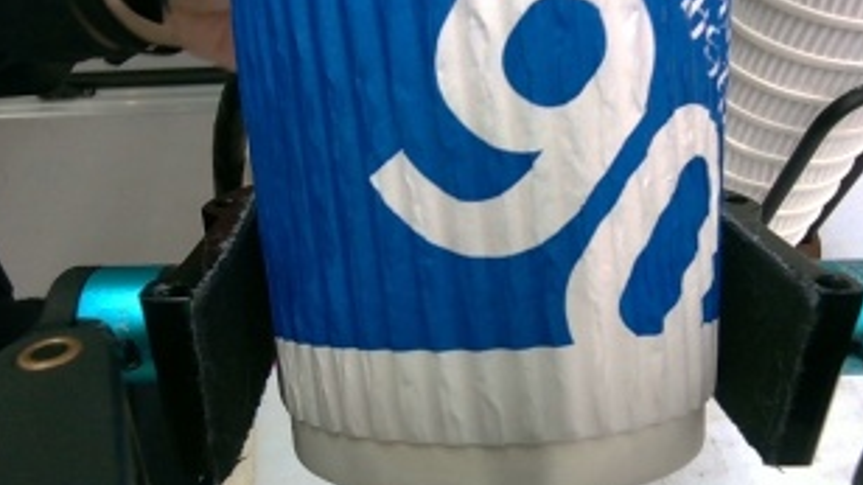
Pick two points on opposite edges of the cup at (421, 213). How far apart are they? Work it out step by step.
True span: about 6.1 cm
Edge pixels: (259, 213), (718, 213)
Span in the image = 718 - 259 = 459 px
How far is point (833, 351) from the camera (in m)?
0.075
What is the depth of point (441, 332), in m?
0.074
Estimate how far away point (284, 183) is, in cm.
7.7
